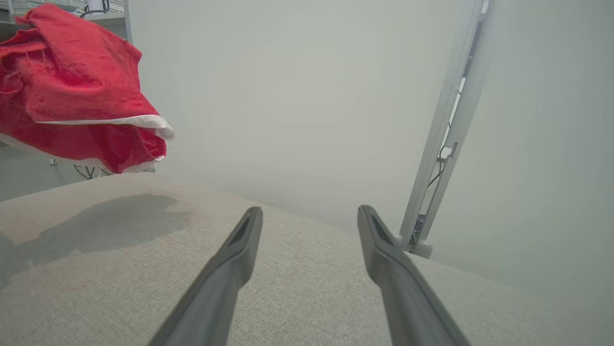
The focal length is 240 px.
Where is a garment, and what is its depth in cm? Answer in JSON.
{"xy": [76, 91], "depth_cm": 21.1}
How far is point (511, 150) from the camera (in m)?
0.483
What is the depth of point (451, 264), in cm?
61.4
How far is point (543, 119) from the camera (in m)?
0.444
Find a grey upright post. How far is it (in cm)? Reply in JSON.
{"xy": [466, 110], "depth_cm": 49.6}
